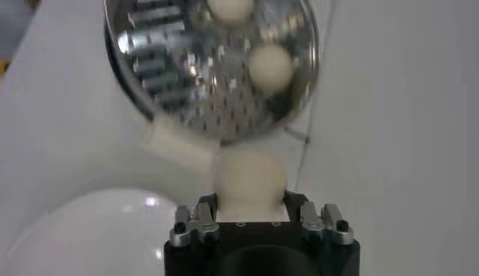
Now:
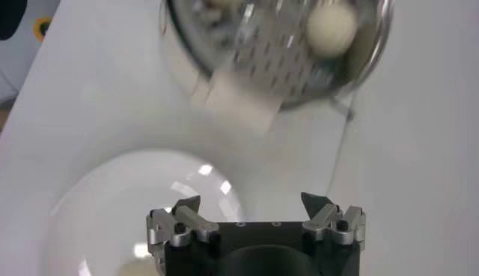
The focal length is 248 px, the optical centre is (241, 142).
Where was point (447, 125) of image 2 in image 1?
[385, 148]
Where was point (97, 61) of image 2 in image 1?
[52, 106]
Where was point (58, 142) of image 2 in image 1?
[10, 188]
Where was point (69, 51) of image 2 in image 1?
[22, 98]
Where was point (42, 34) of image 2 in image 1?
[4, 71]
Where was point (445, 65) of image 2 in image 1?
[381, 93]
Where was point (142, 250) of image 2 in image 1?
out of view
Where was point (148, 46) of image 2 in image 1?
[104, 89]
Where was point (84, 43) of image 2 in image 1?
[38, 89]
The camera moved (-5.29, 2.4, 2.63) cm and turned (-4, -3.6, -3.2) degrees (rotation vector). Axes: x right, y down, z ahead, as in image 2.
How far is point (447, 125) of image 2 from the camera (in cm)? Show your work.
Match in image 1: (385, 148)
Lens distortion: small
Corrected for the turn = (385, 148) rotated by (4, 3.6, 3.2) degrees = (406, 139)
Parallax in x = 406 - 447 = -41 px
Pixels from centre = 406 - 241 = 165 px
Depth = (focal length × move right - pixels from centre × move ahead) / parallax = (248 × (-5.29) - 165 × 2.63) / (-41) = (-1311.92 - 433.95) / (-41) = -1745.87 / (-41) = 42.6 cm
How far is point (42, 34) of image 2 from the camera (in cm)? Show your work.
Match in image 1: (4, 71)
Lens distortion: small
Corrected for the turn = (4, 71) rotated by (4, 3.6, 3.2) degrees = (32, 44)
Parallax in x = 32 - 42 = -10 px
Pixels from centre = 32 - 241 = -209 px
Depth = (focal length × move right - pixels from centre × move ahead) / parallax = (248 × (-5.29) - (-209) × 2.63) / (-10) = (-1311.92 - (-549.67)) / (-10) = -762.25 / (-10) = 76.2 cm
